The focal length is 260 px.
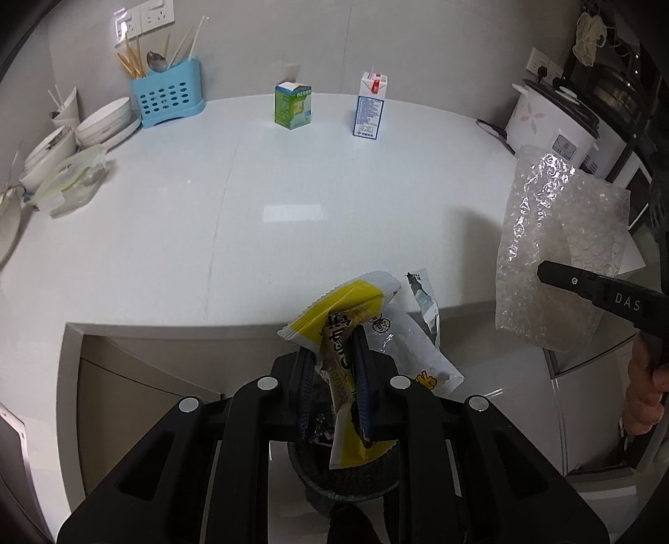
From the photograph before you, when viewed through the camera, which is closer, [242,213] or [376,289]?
[376,289]

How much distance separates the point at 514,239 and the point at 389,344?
14.5 cm

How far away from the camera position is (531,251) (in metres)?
0.168

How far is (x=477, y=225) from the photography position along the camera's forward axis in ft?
1.009

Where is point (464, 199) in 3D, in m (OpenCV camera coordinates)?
(0.197, -0.112, 0.335)

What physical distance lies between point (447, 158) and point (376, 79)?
0.614 ft

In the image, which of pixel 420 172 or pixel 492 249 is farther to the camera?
pixel 420 172

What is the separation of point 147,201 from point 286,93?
26.9 centimetres

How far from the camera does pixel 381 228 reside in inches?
11.13

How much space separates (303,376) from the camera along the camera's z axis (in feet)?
0.278

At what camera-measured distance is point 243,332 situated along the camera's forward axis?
22.1 centimetres

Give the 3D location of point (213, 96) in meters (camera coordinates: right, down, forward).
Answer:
(-0.283, -0.429, 0.460)

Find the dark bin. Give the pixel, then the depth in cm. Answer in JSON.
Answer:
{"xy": [348, 481], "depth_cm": 44.0}

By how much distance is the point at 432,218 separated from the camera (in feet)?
0.991

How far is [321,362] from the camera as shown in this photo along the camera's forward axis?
0.373 ft

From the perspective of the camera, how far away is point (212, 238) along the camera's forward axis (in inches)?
10.03

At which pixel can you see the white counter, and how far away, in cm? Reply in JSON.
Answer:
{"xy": [334, 217], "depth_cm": 28.5}

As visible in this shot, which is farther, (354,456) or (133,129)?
(133,129)

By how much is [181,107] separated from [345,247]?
1.638 ft

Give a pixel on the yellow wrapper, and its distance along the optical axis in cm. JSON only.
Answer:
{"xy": [348, 334], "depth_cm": 11.4}
